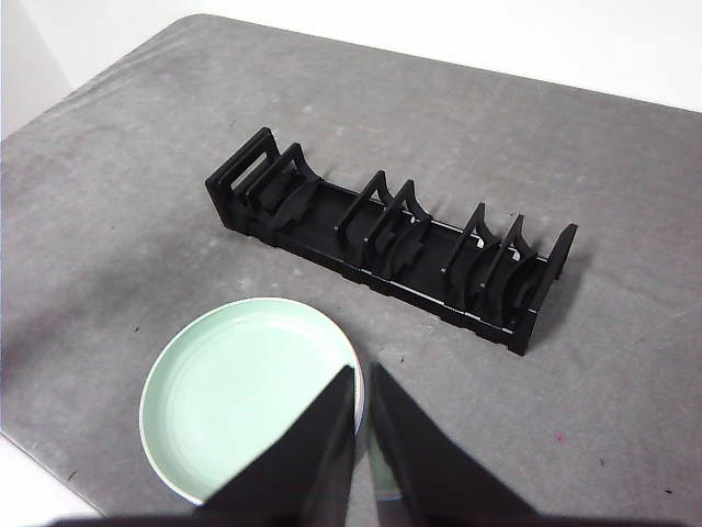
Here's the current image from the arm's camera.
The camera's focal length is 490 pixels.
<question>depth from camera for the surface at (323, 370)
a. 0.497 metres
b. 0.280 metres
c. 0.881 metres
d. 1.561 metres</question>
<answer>a</answer>
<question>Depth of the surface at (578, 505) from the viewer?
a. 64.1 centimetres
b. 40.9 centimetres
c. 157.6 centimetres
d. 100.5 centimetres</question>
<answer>b</answer>
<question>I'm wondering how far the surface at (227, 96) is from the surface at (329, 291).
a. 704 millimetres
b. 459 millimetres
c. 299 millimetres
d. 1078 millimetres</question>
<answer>b</answer>
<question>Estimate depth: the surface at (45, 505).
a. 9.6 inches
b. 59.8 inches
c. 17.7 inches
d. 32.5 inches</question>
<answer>c</answer>
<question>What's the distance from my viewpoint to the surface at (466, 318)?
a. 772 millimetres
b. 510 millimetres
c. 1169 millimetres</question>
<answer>b</answer>
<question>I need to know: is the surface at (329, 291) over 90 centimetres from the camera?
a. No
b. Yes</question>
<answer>a</answer>
